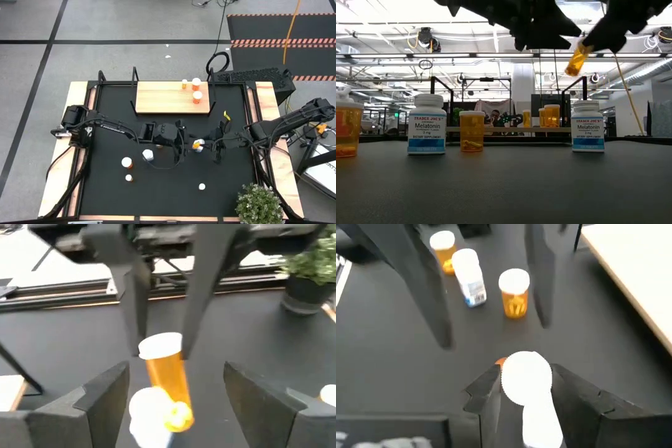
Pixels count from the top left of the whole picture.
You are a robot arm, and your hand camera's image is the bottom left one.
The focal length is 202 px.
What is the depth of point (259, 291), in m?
0.430
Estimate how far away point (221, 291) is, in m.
0.439
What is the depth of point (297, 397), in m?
0.066
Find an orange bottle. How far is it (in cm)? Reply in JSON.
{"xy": [167, 376], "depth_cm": 12.7}
